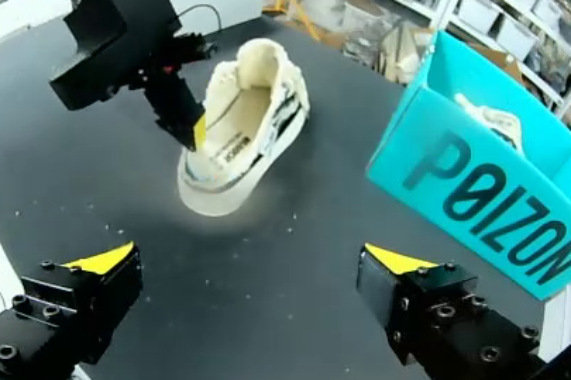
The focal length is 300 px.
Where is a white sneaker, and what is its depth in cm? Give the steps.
Position in the image: (240, 127)
Edge pixels: (180, 196), (289, 60)
Size in pixels = √((289 − 180)² + (196 − 60)²) = 174 px
Actual size ≈ 18.5 cm
Distance from the camera = focal length × actual size / size in pixels = 300 × 18.5 / 174 = 31.9 cm
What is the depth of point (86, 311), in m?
0.065
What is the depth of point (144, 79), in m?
0.241
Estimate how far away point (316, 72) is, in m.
0.536
